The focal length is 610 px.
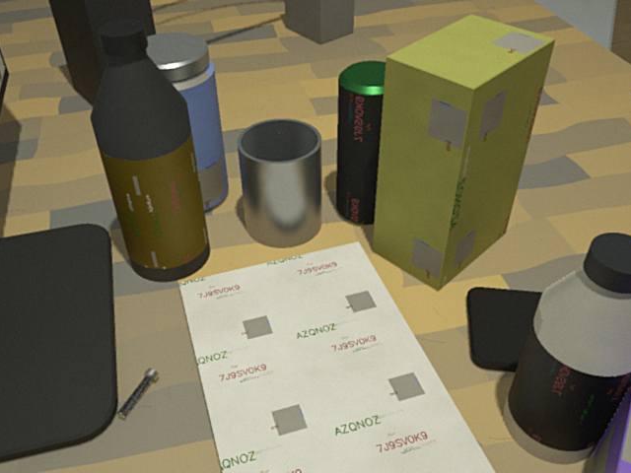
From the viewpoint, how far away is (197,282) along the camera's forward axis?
48.1cm

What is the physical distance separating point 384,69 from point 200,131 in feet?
0.52

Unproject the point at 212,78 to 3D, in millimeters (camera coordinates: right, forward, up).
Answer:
(-84, 498, 129)

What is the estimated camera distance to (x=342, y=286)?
477mm

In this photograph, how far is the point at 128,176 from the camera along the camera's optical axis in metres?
0.43

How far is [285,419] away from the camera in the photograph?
15.26 inches

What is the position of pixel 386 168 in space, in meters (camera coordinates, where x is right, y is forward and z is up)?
(0.053, 0.458, 0.050)

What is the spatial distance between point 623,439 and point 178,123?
1.058 ft

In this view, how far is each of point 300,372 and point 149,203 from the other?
0.16m

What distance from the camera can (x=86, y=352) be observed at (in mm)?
427

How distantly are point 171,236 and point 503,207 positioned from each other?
0.27 metres

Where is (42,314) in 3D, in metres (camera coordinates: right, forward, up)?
(-0.206, 0.454, -0.059)

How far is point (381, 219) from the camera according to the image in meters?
0.49

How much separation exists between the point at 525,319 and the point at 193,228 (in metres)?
0.26

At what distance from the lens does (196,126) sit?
19.77 inches

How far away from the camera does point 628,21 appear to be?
95.22 inches

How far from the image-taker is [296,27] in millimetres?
865

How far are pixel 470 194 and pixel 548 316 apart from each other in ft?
0.45
